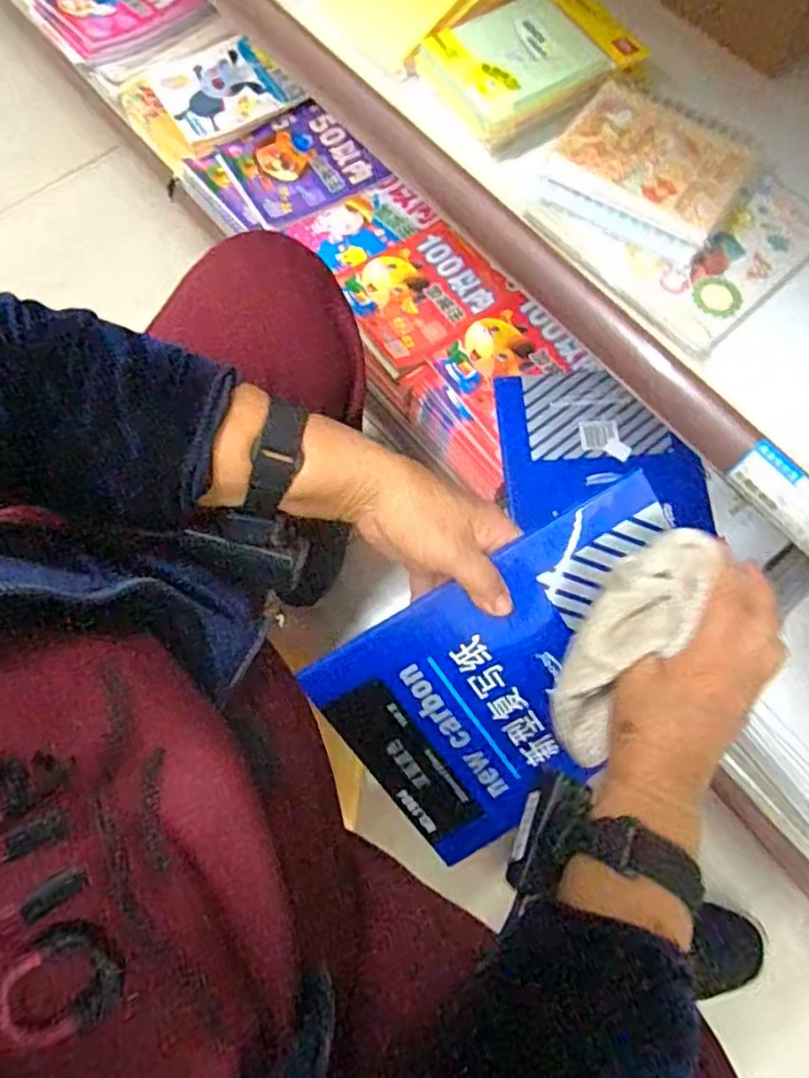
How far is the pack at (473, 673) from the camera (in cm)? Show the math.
Edges: (328, 724), (671, 516)
Physical size ~ 26.6 cm
Size in the image = sqrt((671 - 328)**2 + (724 - 516)**2) = 401 px
Focal length ~ 650 px
Distance = focal length * physical size / size in the image = 650 * 26.6 / 401 = 43.1 cm
